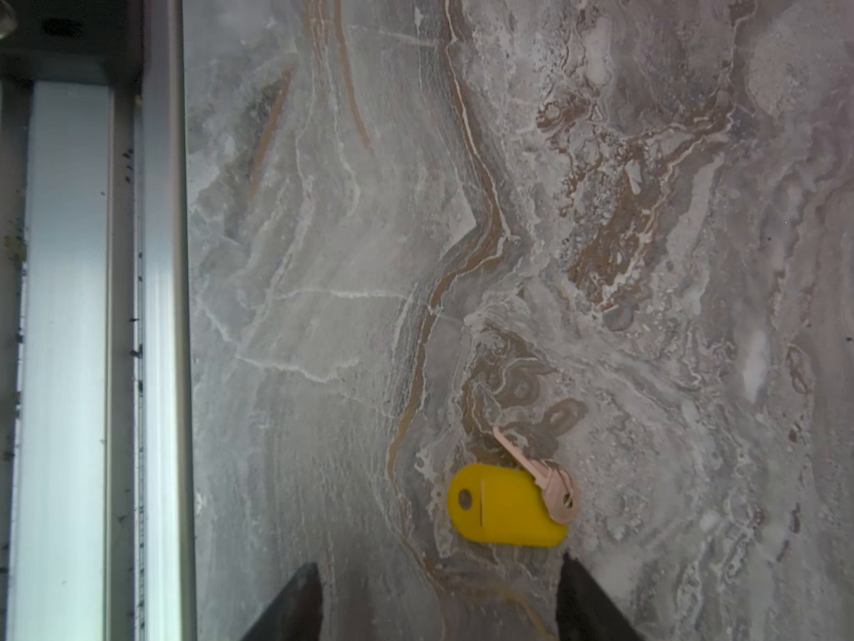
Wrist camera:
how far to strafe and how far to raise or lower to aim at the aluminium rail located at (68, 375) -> Needs 10.5 cm left and 2.9 cm up to point at the aluminium rail located at (68, 375).
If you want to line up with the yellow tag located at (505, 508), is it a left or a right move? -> Right!
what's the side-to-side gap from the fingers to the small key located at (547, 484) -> About 3.9 cm right, I think.
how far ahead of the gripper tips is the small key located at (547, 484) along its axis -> Around 4.3 cm to go.
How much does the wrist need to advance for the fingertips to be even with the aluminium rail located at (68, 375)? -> Close to 4.1 cm.
